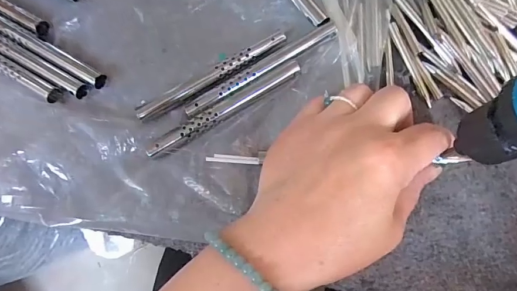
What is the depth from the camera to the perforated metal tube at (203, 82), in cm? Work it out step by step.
Opposite edges: (137, 117), (286, 36)
True size across the view ≈ 11.2 cm
Apparent size = √((286 − 137)² + (117 − 36)²) = 170 px
Focal length ≈ 350 px
Distance = focal length × true size ÷ apparent size = 350 × 11.2 ÷ 170 = 23.1 cm
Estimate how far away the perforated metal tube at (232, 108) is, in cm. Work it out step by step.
Opposite edges: (147, 155), (299, 65)
True size across the view ≈ 11.2 cm
Apparent size = √((299 − 147)² + (155 − 65)²) = 177 px
Distance = focal length × true size ÷ apparent size = 350 × 11.2 ÷ 177 = 22.1 cm
